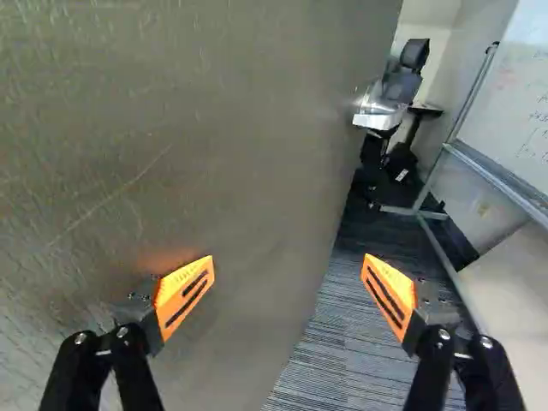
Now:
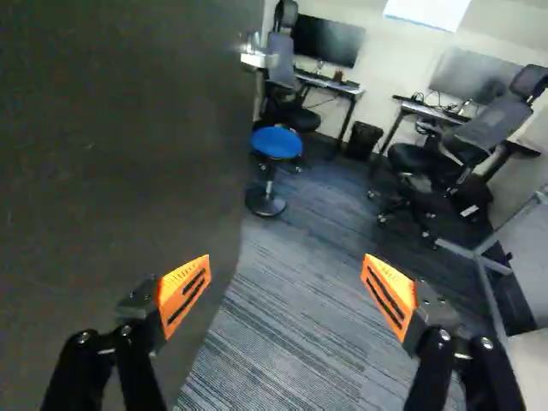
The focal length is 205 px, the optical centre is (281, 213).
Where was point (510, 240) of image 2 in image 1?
[439, 190]
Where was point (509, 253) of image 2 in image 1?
[442, 202]
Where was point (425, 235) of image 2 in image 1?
[371, 206]
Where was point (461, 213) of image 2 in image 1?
[396, 179]
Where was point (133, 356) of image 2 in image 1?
on the gripper
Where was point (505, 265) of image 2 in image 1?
[441, 212]
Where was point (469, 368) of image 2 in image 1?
on the gripper
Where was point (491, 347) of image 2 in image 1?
on the gripper
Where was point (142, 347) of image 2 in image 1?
on the gripper
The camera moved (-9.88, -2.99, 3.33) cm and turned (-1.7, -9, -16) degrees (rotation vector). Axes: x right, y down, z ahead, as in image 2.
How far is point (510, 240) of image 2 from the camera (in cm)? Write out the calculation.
In image 1: (439, 190)
Lens distortion: too large to triangulate
Depth ≈ 159.4 cm
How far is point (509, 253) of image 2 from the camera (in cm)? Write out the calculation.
In image 1: (442, 202)
Lens distortion: too large to triangulate
Depth ≈ 154.3 cm
